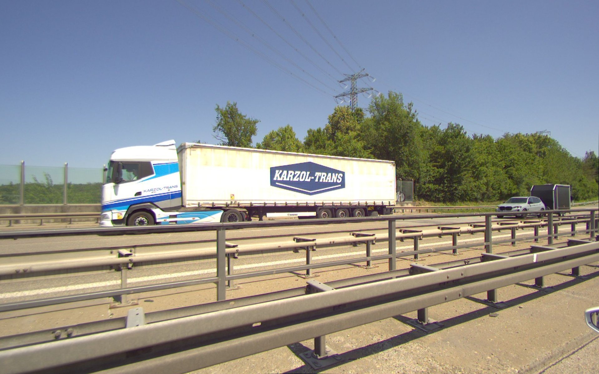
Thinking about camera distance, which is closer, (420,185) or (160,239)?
(160,239)

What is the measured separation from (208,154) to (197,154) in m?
0.51

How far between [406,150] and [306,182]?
24222 mm

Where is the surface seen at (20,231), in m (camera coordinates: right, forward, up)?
(-5.04, 5.50, -0.73)

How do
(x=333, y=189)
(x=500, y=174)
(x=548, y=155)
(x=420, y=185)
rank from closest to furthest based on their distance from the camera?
(x=333, y=189)
(x=420, y=185)
(x=500, y=174)
(x=548, y=155)

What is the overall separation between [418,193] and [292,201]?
30.6m

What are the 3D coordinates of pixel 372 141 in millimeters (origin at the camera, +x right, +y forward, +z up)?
(9035, 39498, 5901)

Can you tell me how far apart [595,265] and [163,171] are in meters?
14.0

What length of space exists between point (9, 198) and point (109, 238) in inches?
490

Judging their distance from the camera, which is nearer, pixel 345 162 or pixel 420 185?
pixel 345 162

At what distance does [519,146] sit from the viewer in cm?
7020

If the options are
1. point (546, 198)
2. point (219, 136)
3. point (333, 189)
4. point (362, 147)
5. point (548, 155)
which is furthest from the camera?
point (548, 155)

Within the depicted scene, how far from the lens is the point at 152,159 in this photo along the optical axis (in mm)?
13673

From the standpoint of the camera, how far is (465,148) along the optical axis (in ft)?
141

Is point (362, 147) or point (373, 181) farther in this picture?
point (362, 147)

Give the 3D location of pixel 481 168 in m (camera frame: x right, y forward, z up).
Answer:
(27.82, 47.42, 3.15)

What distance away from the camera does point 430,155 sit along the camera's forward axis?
44161mm

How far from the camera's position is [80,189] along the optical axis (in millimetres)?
19229

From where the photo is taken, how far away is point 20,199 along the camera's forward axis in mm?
17794

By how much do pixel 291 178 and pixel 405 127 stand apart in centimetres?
2310

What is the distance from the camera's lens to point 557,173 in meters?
76.1

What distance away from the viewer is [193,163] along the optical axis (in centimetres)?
1423

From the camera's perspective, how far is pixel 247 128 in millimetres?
45186
